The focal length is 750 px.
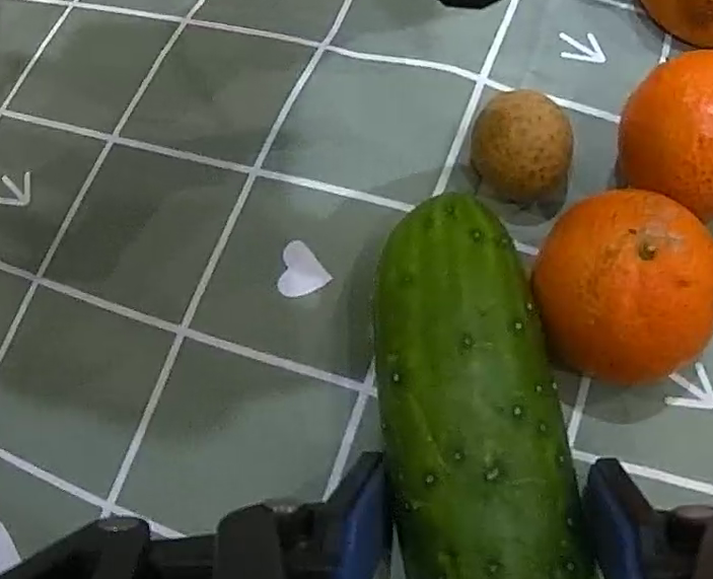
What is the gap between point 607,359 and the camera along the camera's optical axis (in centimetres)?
15.1

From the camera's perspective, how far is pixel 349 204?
0.649ft

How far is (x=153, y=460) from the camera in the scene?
0.579 ft

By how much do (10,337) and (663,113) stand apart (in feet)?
0.578

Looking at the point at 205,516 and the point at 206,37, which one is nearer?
the point at 205,516

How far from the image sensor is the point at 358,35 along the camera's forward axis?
0.728 feet

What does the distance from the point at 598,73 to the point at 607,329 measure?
0.095m

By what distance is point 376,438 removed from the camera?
6.77 inches

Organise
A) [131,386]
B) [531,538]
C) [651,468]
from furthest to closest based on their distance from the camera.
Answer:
[131,386]
[651,468]
[531,538]

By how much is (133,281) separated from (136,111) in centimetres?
5.7

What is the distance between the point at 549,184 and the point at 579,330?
45mm

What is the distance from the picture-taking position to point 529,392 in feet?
0.430

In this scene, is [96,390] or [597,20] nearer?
[96,390]

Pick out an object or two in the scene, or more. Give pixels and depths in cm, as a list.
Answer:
- cucumber (479,425): 12.7 cm

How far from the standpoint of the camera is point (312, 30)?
22.5cm

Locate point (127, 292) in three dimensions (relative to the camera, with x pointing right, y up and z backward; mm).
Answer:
(-61, -1, -196)

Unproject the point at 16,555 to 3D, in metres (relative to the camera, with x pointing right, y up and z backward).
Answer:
(-0.088, -0.065, -0.170)

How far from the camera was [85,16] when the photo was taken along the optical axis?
0.794 ft
